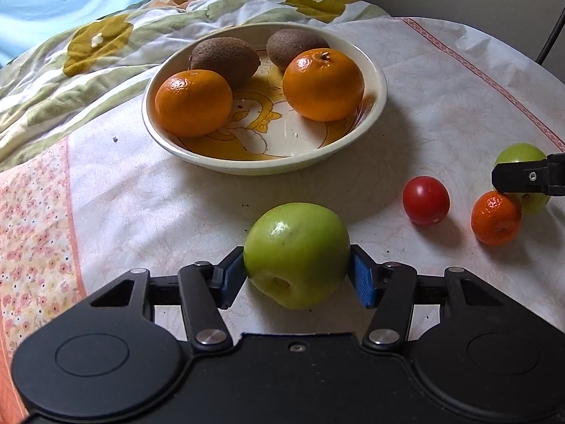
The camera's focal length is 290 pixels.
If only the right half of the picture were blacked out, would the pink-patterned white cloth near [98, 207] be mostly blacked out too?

no

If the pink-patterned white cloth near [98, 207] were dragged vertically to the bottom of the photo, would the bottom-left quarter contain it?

yes

